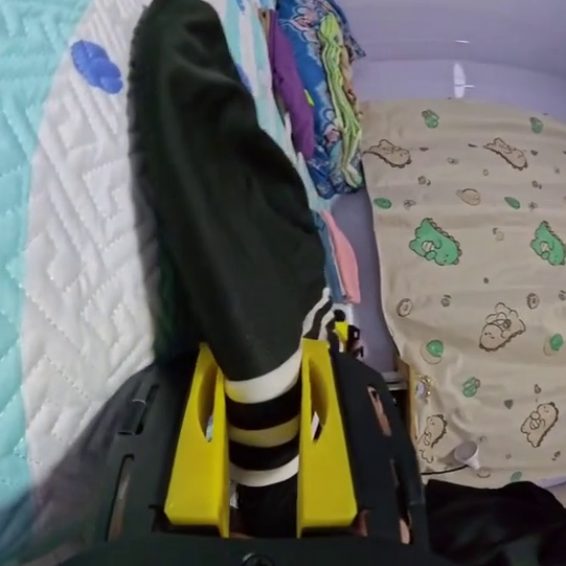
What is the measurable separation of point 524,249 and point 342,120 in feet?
5.186

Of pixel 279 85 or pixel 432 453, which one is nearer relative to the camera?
pixel 279 85

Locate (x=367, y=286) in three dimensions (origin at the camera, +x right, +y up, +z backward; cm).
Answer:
(60.8, -1.1, -208.0)

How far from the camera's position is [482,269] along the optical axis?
1.843m

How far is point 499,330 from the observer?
5.835 ft

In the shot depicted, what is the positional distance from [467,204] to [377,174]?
68.7 centimetres

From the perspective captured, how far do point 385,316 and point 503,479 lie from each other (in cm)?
160.7

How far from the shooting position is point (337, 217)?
7.364 ft

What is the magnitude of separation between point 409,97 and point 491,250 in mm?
1394

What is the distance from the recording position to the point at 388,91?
7.136 feet

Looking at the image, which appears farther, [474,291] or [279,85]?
[474,291]

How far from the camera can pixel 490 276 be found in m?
1.828

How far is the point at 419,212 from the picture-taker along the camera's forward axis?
1.952 m

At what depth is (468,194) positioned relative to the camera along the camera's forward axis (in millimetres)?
1898

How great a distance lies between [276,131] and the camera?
0.962m

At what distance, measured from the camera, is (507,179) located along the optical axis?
1.847 metres

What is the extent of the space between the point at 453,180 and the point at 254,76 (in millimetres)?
1787

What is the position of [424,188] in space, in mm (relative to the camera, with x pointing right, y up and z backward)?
(1010, 707, -1971)

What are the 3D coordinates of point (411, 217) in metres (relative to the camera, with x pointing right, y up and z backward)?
(0.894, 0.483, -1.959)

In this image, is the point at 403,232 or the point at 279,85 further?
the point at 403,232

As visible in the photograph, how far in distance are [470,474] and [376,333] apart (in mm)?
1331
